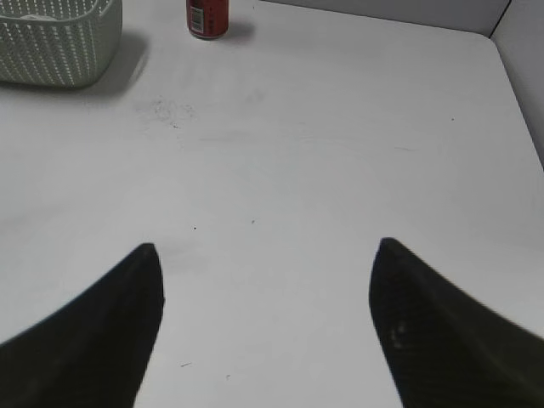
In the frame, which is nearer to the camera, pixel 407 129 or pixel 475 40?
pixel 407 129

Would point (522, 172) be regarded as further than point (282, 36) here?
No

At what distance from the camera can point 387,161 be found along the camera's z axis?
437mm

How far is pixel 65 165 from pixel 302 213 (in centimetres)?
23.0

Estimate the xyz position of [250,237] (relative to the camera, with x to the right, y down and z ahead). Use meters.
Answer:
(-0.021, 0.043, 0.366)

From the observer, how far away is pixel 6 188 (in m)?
0.38

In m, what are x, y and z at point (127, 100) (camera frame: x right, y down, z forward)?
(-0.162, -0.097, 0.464)

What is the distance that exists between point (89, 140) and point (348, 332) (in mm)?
307

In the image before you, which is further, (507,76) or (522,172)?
(507,76)

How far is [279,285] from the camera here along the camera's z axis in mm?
340

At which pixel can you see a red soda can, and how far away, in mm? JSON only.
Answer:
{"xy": [208, 17], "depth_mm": 523}

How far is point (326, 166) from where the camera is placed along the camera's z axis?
1.400 feet

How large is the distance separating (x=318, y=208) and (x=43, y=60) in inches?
12.33

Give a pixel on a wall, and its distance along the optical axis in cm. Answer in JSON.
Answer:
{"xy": [523, 59], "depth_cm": 54.0}

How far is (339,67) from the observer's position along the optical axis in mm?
535

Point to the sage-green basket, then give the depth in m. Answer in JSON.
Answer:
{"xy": [59, 51], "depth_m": 0.417}

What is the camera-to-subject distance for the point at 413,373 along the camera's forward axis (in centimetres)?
9.5

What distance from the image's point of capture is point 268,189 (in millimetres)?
401

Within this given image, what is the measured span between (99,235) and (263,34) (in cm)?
35.4

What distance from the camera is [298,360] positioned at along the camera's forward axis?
0.30 m
